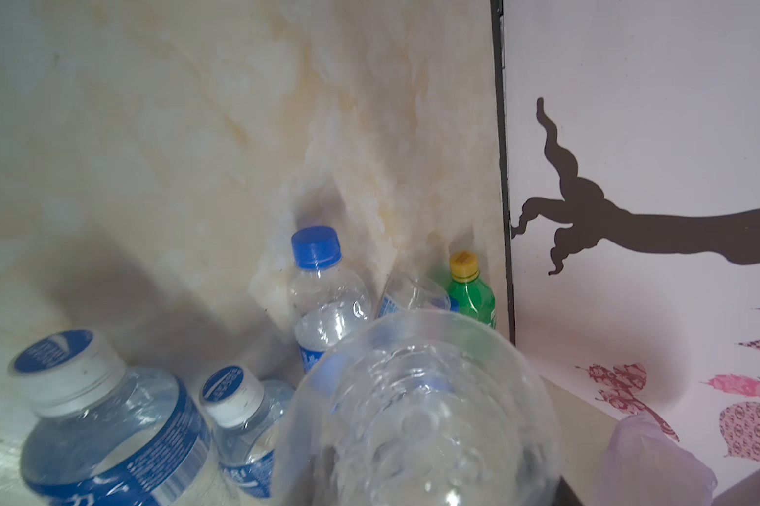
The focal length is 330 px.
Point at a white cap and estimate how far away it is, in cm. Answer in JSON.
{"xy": [69, 369], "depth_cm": 13.5}
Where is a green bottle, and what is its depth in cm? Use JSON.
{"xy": [471, 294], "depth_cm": 36.2}
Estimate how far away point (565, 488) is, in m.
0.08
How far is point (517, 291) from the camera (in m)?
0.60
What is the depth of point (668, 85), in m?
0.27
